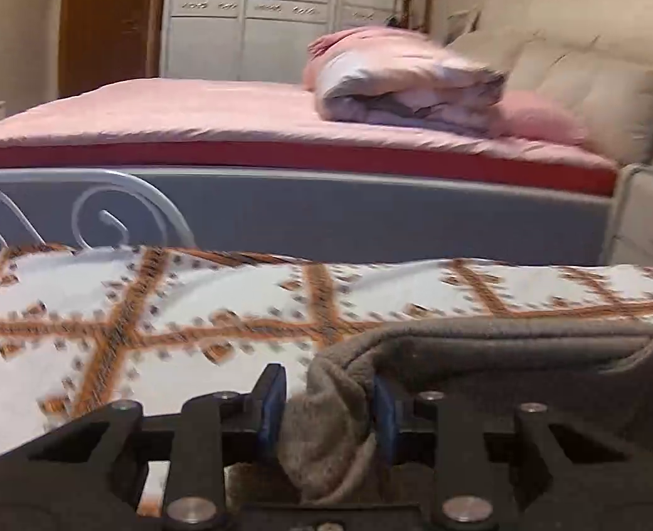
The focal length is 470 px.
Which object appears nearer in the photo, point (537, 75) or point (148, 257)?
point (148, 257)

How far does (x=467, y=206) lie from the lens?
1.152m

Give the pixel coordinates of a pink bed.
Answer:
(249,115)

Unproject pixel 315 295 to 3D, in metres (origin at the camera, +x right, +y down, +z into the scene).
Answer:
(-0.011, 0.032, 0.494)

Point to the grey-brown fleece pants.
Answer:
(519,373)

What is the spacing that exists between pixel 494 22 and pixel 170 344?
294.4cm

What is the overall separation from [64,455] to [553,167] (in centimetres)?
138.0

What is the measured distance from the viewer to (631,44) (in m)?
1.329

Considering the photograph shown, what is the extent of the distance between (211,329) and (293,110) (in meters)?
1.039

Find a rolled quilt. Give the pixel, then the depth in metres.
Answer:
[405,90], 1.234 metres

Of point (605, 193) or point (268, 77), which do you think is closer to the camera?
point (605, 193)

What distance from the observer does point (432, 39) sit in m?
3.480

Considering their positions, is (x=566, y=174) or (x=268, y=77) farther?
(x=268, y=77)

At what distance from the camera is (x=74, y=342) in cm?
37.3

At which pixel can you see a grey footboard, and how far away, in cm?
[374,222], 112.2 cm

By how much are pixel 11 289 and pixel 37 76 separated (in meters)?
3.831

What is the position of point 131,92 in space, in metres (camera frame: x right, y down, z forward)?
(-0.775, -0.684, 1.658)

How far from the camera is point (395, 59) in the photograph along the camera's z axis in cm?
123.4

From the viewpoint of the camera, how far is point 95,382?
33.6 centimetres

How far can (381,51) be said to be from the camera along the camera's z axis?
4.319ft

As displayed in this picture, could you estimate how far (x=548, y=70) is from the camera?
1677 millimetres
